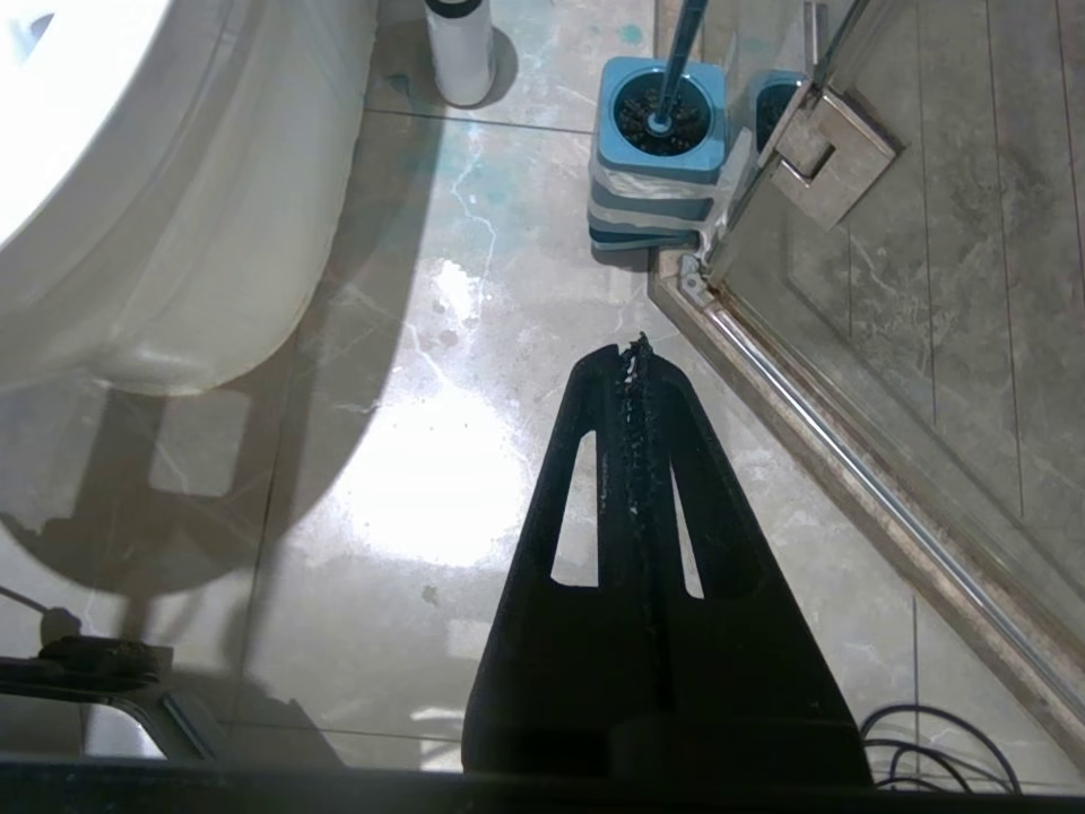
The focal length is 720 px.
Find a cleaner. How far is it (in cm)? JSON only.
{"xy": [459, 52], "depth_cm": 68.2}
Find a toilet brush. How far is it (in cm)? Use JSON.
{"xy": [680, 46], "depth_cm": 49.8}
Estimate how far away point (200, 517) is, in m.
0.65
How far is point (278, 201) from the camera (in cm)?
50.1
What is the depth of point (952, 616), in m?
0.65
